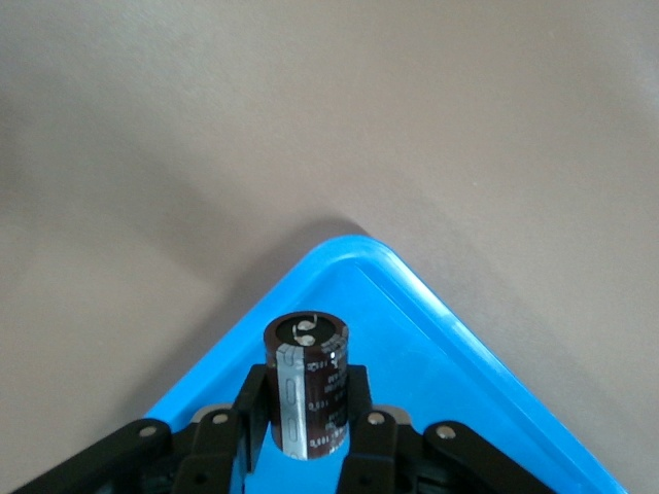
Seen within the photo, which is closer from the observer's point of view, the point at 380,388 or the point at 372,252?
the point at 372,252

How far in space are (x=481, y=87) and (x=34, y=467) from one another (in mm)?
397

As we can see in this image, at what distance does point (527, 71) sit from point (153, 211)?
25.4cm

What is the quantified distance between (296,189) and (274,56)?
3.18 inches

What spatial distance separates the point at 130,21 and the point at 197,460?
243 millimetres

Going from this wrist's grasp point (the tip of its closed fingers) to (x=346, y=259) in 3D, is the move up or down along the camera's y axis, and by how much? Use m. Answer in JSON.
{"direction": "up", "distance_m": 0.057}

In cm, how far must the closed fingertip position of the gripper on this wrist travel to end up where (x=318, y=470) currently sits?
16.4

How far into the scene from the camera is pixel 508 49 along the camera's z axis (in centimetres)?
24.9

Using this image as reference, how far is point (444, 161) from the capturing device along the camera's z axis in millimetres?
260

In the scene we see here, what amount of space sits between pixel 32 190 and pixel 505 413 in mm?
354

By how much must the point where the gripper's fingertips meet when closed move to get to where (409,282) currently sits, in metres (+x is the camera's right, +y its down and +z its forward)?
(0.056, -0.044, 0.076)

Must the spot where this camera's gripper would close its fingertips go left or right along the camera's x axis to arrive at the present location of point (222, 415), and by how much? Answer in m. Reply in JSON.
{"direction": "left", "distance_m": 0.023}

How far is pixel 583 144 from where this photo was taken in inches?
10.45

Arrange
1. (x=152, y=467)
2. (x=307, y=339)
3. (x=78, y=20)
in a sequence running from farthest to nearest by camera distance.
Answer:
(x=78, y=20), (x=307, y=339), (x=152, y=467)

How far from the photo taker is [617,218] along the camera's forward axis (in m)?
0.278

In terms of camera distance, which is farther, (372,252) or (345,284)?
(345,284)

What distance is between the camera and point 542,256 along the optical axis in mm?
279

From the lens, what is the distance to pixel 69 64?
0.230 m

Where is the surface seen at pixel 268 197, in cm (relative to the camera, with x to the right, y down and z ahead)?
(-4.1, -3.5, 25.5)

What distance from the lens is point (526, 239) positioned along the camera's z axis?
27.5 cm

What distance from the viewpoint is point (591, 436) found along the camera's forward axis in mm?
313

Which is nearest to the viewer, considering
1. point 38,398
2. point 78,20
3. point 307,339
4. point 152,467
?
point 152,467

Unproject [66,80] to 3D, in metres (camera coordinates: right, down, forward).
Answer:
(-0.156, -0.100, 0.232)

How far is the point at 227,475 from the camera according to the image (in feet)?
0.284

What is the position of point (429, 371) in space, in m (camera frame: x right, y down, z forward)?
(0.069, 0.086, 0.285)

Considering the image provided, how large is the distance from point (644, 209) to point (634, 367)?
123mm

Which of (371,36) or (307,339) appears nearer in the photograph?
(307,339)
